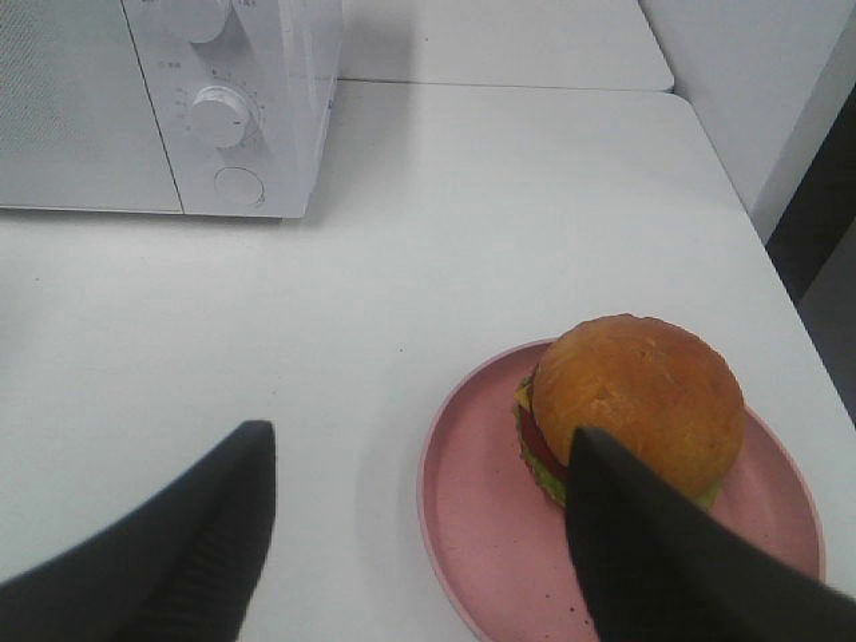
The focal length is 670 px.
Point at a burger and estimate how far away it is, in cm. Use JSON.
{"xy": [635, 403], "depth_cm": 29.0}
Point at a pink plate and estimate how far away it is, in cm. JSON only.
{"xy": [475, 523], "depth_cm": 34.1}
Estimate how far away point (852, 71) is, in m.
0.47
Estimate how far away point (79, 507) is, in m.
0.36
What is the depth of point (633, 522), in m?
0.09
